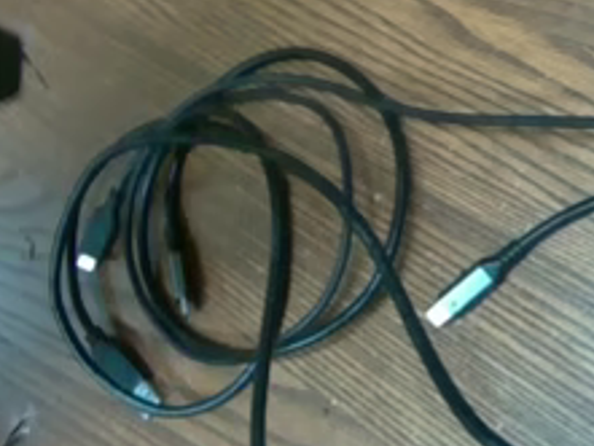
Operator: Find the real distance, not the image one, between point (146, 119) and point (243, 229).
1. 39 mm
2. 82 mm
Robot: 2
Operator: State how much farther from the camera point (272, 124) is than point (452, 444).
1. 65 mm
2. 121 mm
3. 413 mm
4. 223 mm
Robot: 1
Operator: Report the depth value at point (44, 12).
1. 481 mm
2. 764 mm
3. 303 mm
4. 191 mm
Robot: 1
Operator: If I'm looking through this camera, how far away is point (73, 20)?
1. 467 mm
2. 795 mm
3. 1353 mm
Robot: 1
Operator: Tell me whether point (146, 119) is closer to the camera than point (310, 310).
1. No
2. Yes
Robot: 1
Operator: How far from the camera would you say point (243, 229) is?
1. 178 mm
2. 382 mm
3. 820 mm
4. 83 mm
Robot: 2
